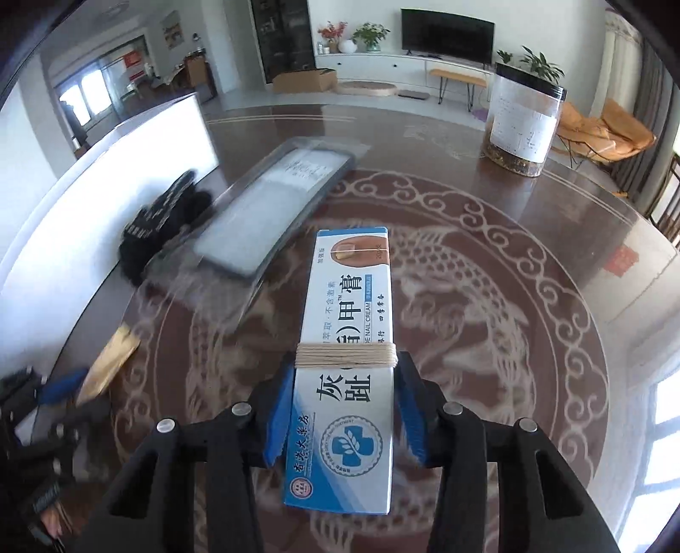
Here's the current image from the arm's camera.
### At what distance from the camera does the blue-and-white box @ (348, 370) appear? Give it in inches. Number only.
4.1

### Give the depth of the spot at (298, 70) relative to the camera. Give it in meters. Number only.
2.044

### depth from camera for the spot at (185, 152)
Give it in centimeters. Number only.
21.9

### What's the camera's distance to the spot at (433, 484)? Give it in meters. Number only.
0.095

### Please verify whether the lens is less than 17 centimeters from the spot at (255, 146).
no

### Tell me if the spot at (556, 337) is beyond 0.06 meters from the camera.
yes

